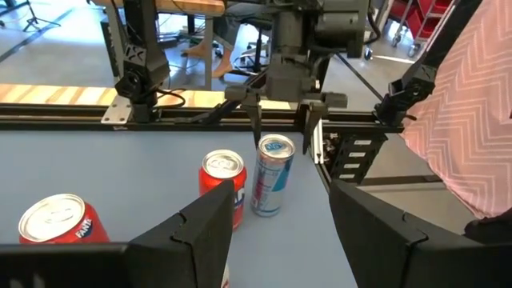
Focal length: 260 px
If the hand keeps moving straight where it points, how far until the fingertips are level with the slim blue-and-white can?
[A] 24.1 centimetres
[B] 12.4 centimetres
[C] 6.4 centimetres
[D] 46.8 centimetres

[A]

